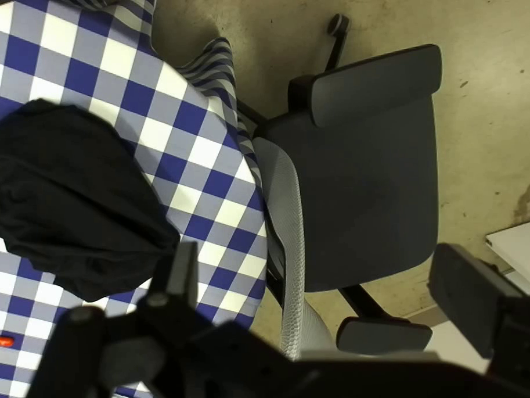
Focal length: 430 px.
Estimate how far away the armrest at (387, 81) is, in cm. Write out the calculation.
Real size ≈ 27.5 cm
Edges: (309, 103), (441, 67)
Apparent size = √((441 − 309)² + (103 − 67)²) = 137 px
Depth = focal length × real size / apparent size = 430 × 27.5 / 137 = 86.3 cm
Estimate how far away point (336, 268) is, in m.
1.13
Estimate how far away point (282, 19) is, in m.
1.29
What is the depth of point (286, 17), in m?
1.28
